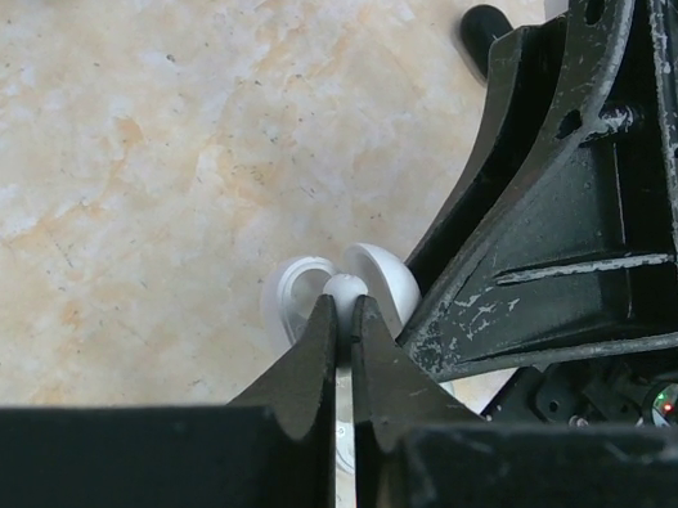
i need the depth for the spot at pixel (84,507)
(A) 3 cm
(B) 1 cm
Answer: (A)
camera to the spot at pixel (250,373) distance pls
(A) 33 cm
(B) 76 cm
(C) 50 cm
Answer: (A)
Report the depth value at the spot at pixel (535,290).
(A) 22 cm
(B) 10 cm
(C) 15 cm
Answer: (C)
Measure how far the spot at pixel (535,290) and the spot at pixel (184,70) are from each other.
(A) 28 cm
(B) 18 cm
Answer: (A)
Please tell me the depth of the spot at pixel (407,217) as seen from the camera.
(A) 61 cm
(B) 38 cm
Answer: (B)
